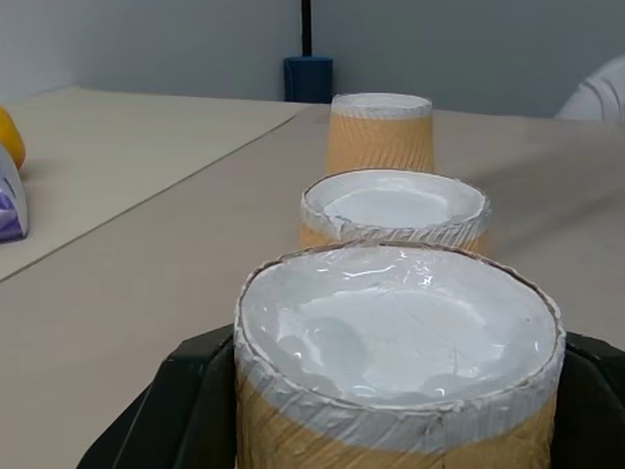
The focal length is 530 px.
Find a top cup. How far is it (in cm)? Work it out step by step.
Position in the image: (379, 131)
Endpoints: (329, 134), (431, 131)
Apparent size = sqrt((431 - 329)^2 + (134 - 131)^2) = 102 px
Real size: about 5.3 cm
Depth = focal length * real size / apparent size = 530 * 5.3 / 102 = 27.5 cm
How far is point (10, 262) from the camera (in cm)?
29.5
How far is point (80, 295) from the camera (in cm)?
26.5
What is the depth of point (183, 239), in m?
0.327
